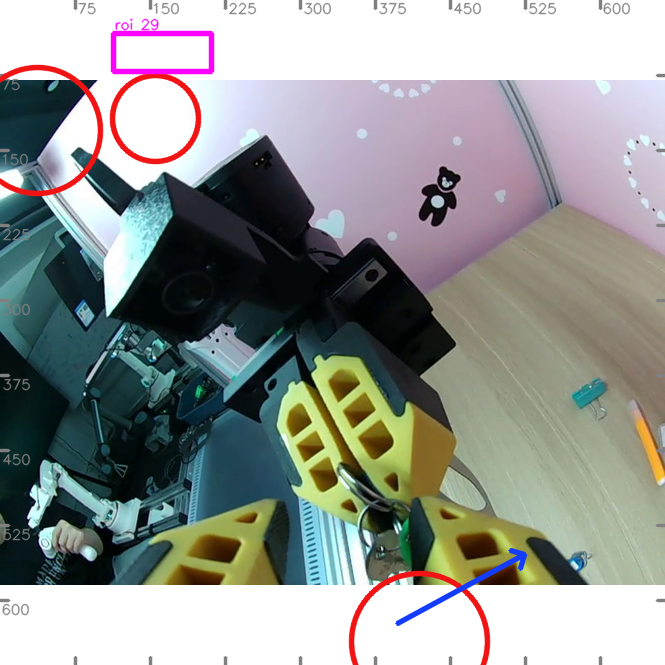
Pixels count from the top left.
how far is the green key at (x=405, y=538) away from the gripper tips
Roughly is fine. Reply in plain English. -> Distance from the fingertips to the green key at (x=405, y=538): 19 mm.
